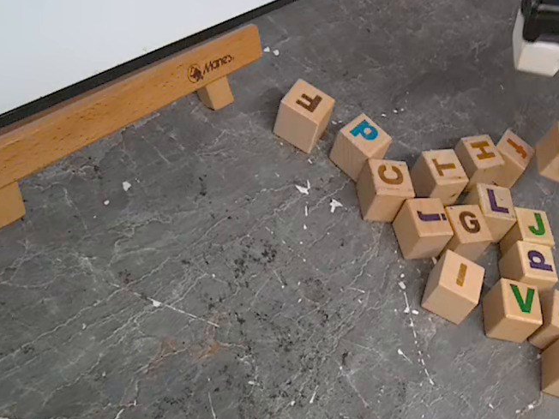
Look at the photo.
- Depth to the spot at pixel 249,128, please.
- It's 43.8 cm away.
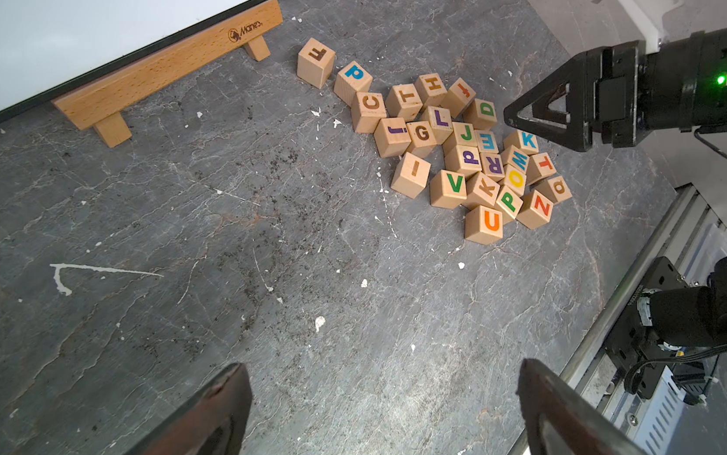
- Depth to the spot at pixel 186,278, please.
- It's 24.7 cm away.
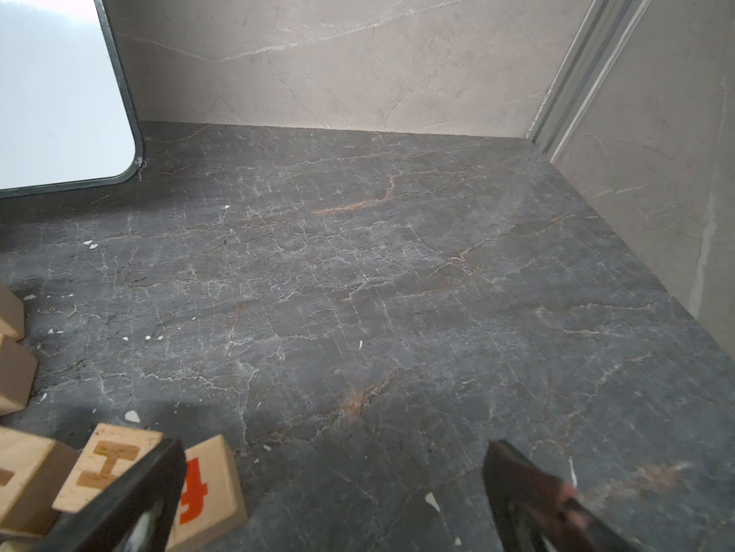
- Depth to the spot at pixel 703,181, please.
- It's 31.0 cm away.
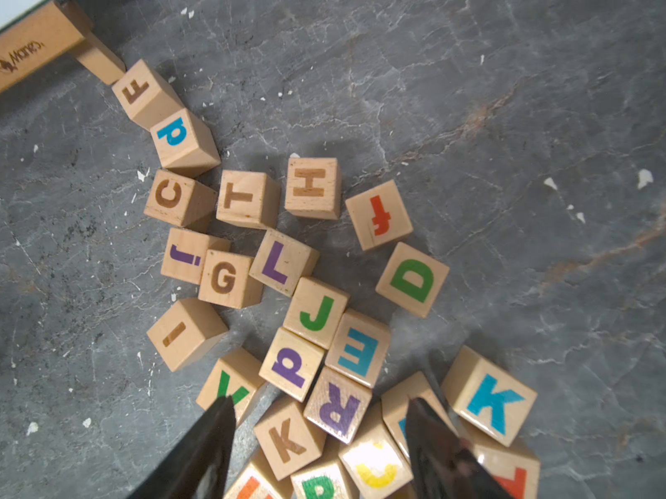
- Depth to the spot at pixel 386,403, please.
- It's 16.3 cm away.
